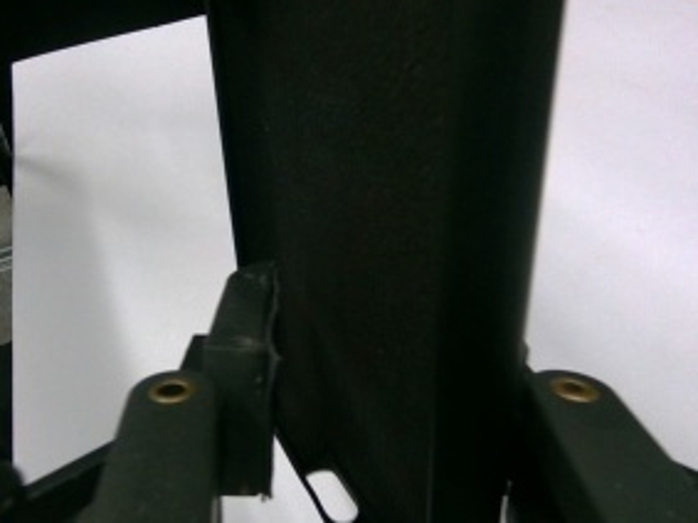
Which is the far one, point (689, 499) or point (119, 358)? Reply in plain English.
Ranking point (689, 499) and point (119, 358) by depth, the farther comes out as point (119, 358).
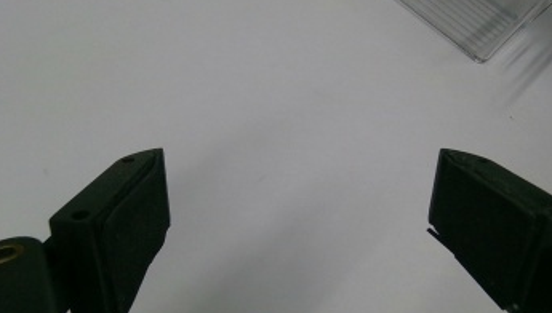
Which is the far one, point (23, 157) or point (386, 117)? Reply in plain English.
Ranking point (23, 157) and point (386, 117) by depth, the farther comes out as point (386, 117).
